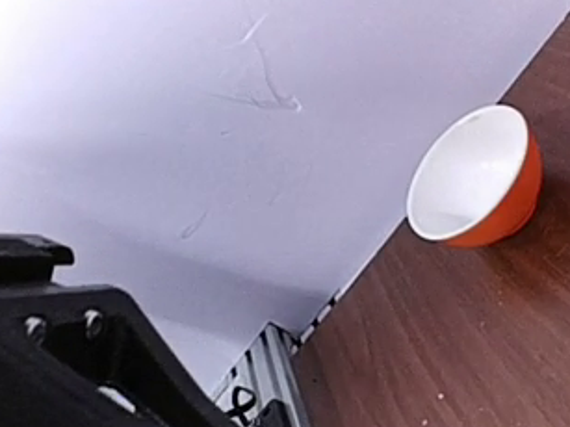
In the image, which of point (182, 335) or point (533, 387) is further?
point (182, 335)

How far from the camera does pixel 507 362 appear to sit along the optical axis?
15.42 inches

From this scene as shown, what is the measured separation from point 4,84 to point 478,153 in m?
0.431

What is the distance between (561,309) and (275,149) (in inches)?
13.07

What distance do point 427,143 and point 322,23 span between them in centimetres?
16.7

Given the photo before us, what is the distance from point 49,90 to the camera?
56.4 centimetres

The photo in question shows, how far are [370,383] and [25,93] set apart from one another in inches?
16.22

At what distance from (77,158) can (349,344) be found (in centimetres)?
31.6

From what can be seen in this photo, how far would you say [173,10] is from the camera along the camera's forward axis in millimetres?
553

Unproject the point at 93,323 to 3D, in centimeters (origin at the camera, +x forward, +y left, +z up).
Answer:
(14.7, 4.7, -2.6)

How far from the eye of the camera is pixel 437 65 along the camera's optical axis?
1.987 feet

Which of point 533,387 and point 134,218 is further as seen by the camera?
point 134,218

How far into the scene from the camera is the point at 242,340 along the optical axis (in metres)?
0.704

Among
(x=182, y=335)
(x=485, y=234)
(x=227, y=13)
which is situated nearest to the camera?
(x=485, y=234)

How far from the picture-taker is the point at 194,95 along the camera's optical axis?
1.929 feet

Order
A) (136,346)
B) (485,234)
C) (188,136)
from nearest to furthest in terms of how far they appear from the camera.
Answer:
(136,346) → (485,234) → (188,136)

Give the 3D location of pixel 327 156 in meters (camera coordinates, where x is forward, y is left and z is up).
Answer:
(0.631, -0.042, 0.057)

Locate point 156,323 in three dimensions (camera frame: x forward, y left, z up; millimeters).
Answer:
(680, 142, -120)

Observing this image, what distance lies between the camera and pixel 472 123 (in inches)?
18.87

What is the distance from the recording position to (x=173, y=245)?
64.7cm

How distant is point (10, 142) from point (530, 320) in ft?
1.608

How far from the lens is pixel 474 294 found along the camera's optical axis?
17.92 inches

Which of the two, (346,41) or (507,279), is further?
(346,41)
